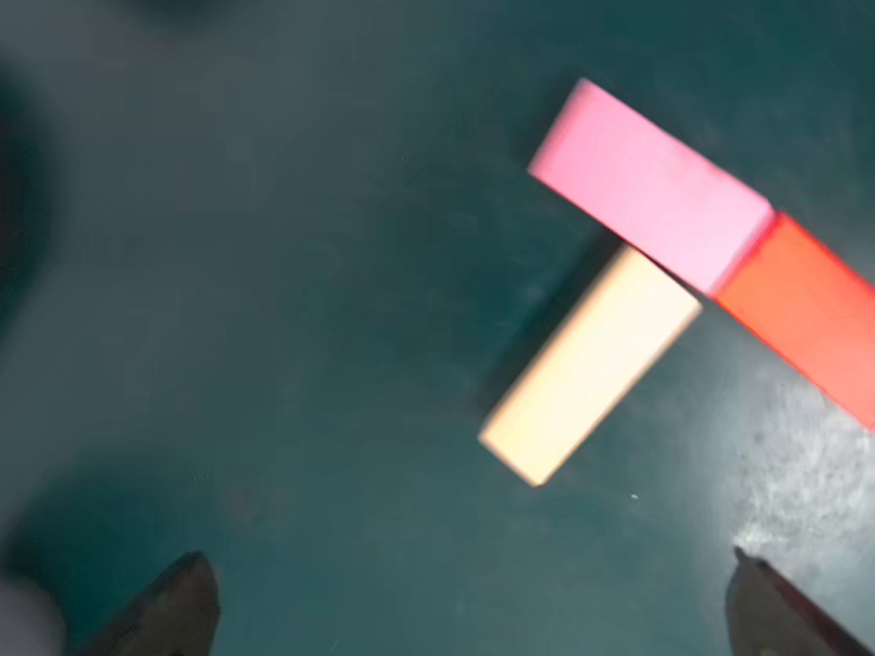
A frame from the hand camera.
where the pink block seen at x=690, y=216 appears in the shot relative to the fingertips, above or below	above
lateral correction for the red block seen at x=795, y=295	right
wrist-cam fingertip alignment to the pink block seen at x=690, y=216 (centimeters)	right by 6 / up by 4
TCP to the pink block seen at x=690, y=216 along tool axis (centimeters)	7
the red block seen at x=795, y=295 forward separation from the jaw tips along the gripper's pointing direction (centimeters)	7
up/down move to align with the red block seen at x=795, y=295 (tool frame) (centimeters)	up by 2
